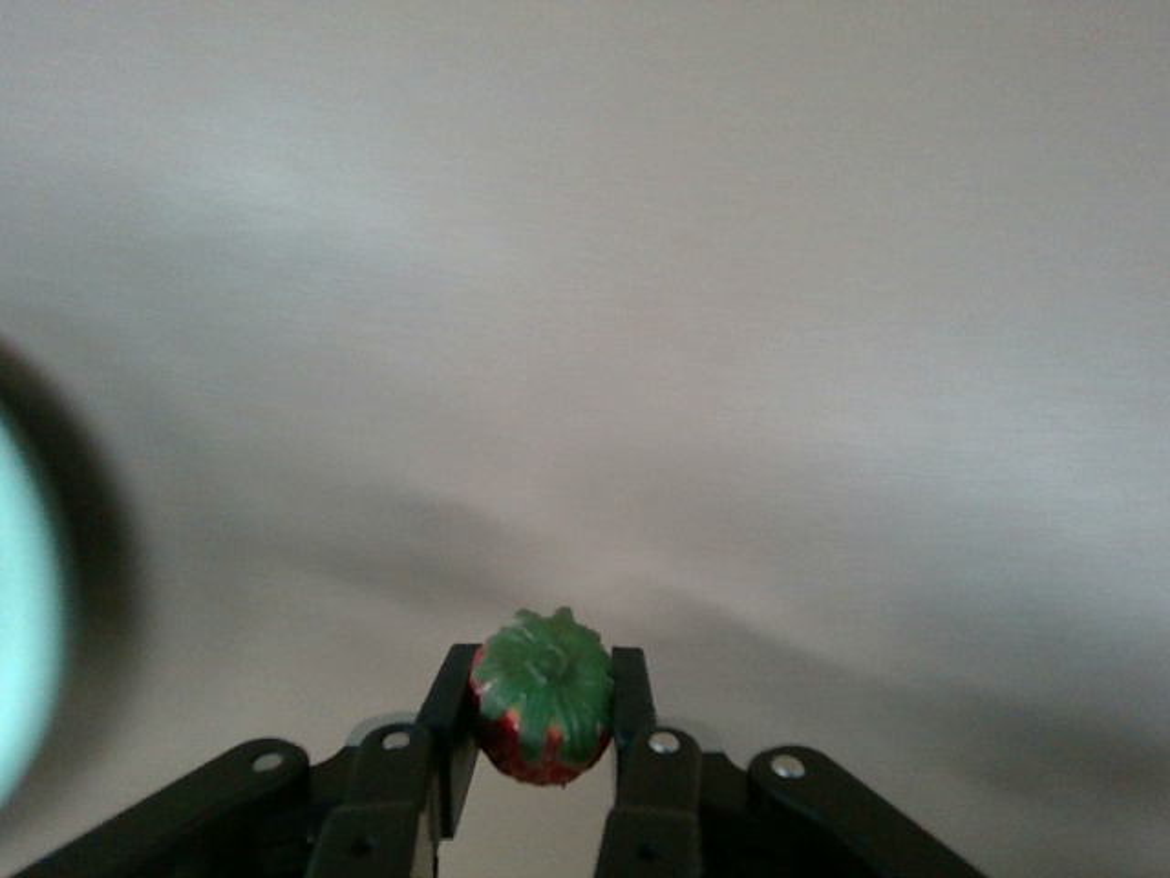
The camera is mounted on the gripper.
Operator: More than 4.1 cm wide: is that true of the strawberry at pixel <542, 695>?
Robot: No.
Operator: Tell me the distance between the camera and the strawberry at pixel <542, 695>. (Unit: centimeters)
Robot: 13.1 cm.
